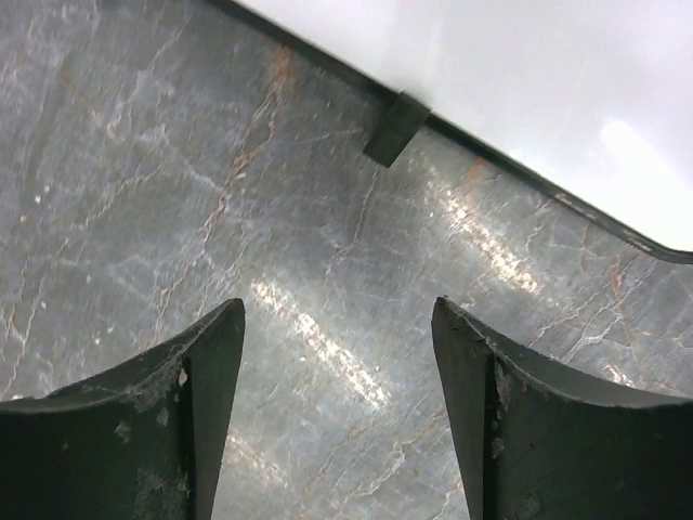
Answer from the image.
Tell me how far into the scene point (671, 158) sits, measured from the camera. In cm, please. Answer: approximately 14.4 centimeters
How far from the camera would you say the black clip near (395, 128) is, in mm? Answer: approximately 161 millimeters
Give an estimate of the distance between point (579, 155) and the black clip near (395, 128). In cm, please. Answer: approximately 6.8 centimeters
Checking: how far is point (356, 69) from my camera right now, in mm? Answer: approximately 159 millimeters
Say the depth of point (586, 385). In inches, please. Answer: approximately 2.9 inches
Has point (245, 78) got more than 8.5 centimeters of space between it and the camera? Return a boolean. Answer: true
